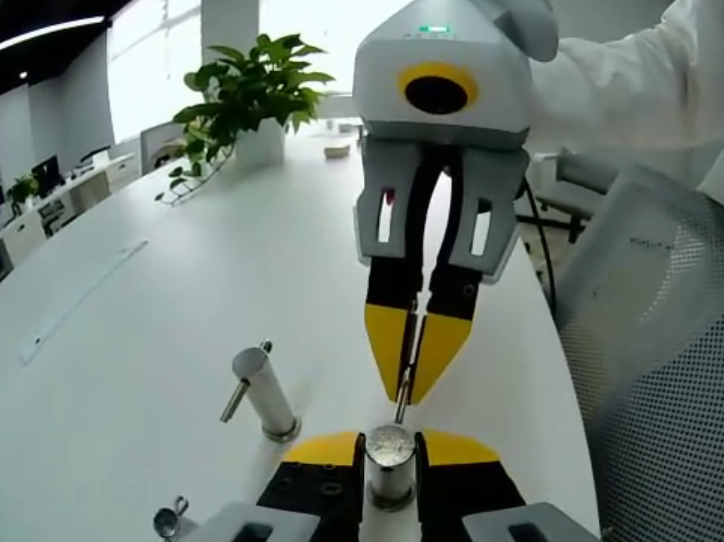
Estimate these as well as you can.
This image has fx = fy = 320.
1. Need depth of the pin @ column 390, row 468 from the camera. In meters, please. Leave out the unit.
0.104
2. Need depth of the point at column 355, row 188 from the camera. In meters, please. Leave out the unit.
0.560
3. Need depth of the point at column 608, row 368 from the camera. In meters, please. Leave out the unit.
0.189
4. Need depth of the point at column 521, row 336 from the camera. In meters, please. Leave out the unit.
0.236
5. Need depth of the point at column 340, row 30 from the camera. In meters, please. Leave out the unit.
1.924
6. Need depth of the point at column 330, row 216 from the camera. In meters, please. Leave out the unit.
0.459
